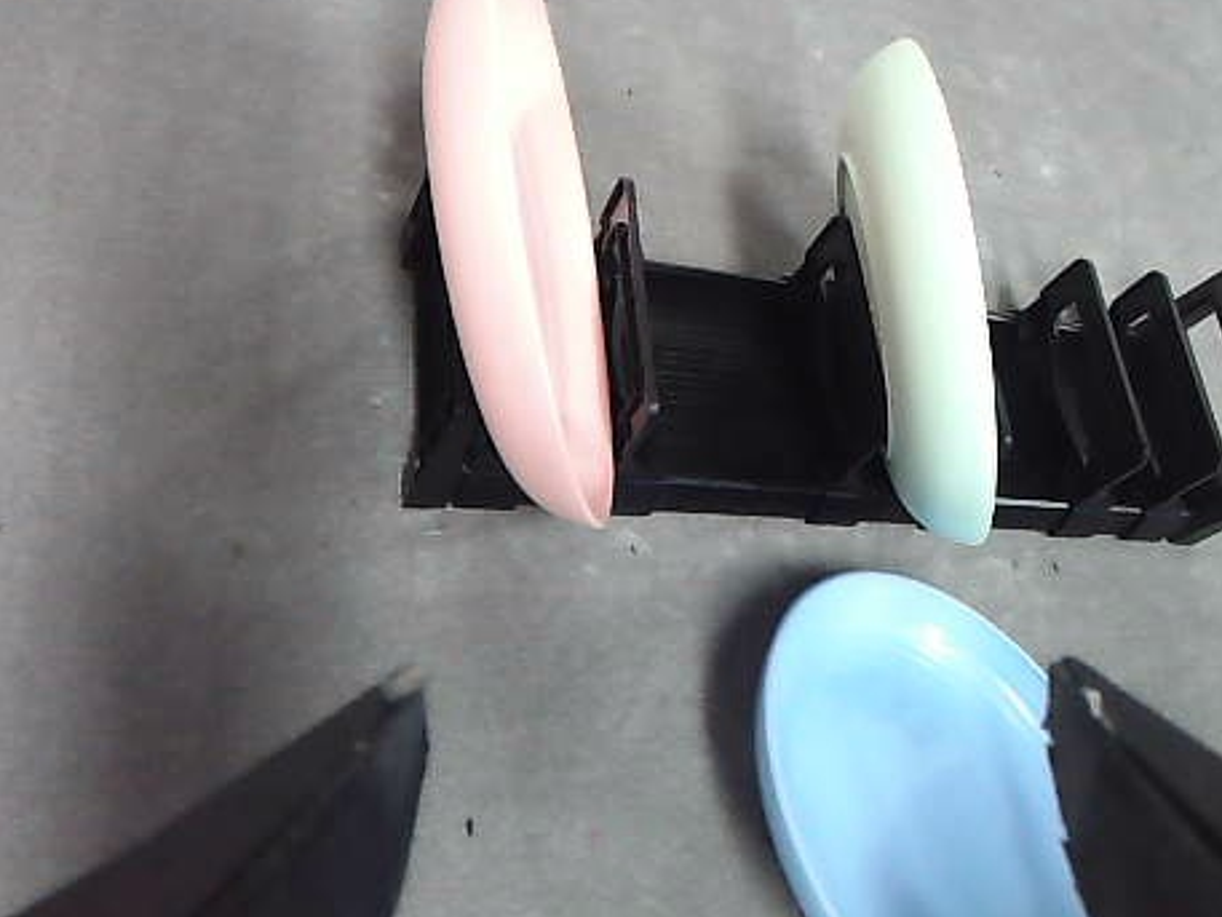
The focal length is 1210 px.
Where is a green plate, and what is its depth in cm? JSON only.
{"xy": [921, 276], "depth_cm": 38.9}
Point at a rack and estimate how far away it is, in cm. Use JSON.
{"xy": [720, 383], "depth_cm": 53.0}
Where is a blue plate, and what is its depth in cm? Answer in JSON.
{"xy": [921, 798], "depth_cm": 48.7}
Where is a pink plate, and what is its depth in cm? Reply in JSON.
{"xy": [520, 249], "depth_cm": 32.3}
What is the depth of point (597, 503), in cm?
39.0
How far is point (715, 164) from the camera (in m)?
0.603
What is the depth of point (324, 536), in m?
0.434
